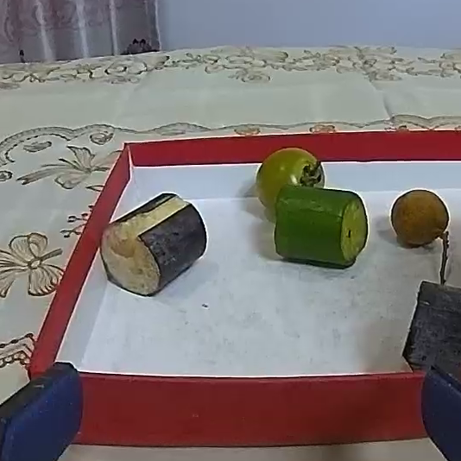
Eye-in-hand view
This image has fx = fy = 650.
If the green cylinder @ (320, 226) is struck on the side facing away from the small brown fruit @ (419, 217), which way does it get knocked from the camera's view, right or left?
Right
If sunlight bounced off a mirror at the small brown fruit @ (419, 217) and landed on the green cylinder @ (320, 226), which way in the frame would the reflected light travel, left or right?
Left
